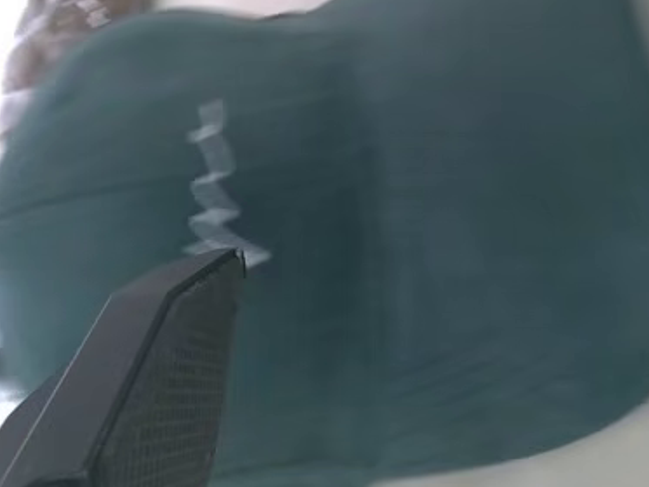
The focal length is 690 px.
Question: Quick one: depth of the spot at pixel <120, 399>? In millimetres, please. Answer in JSON.
Answer: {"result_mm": 65}

Question: Which lies at a shorter distance from the camera: the spot at pixel <435, 357> or the spot at pixel <216, 310>? Answer in JSON.
Answer: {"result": "spot at pixel <216, 310>"}

Question: Determine whether the spot at pixel <138, 454> is positioned farther from the camera than the spot at pixel <209, 228>. Answer in JSON.
Answer: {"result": false}

Question: Compute the depth of the spot at pixel <167, 293> in camera coordinates. In millimetres, please. Answer in JSON.
Answer: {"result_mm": 79}

Question: Looking at this photo, what's the depth of the spot at pixel <167, 317>? In millimetres, please. Answer in JSON.
Answer: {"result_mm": 75}

